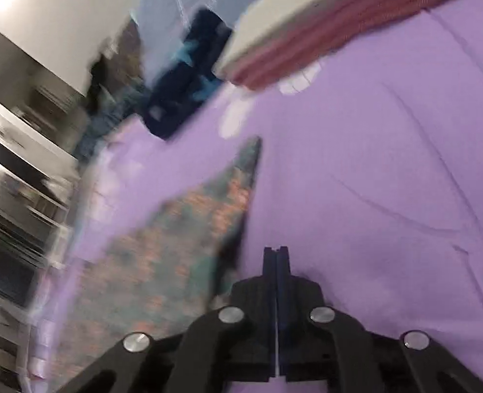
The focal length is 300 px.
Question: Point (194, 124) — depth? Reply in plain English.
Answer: The camera is 14.7 in from point (194, 124).

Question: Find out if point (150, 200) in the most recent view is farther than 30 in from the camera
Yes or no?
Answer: no

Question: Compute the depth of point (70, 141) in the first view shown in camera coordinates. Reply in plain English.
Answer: 134.1 in.

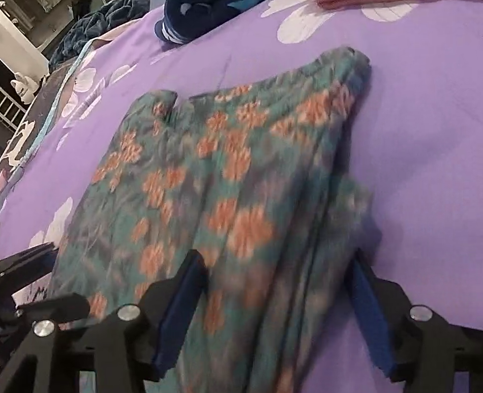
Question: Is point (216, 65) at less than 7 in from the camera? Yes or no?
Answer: no

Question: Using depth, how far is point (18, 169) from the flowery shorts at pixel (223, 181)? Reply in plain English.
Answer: ~32.6 in

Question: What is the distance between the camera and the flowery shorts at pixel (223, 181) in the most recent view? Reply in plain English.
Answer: 5.8 in from the camera.

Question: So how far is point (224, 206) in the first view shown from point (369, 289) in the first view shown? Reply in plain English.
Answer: Close to 4.8 in.

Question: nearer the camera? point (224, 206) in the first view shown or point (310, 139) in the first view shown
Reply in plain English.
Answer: Point (310, 139) in the first view shown is in front.

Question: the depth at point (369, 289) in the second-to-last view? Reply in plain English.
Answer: 3.4 in.

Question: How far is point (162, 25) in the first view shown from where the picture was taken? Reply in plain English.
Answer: I'd estimate 39.0 in.

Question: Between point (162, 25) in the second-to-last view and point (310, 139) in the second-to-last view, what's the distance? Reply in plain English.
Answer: They're about 42.8 in apart.

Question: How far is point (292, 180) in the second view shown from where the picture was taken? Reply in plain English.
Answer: Close to 4.6 in.

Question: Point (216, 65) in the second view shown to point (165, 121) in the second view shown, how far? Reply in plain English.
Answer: The distance is about 3.2 in.

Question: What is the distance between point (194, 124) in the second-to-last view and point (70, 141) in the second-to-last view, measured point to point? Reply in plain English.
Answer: Close to 148.3 in.

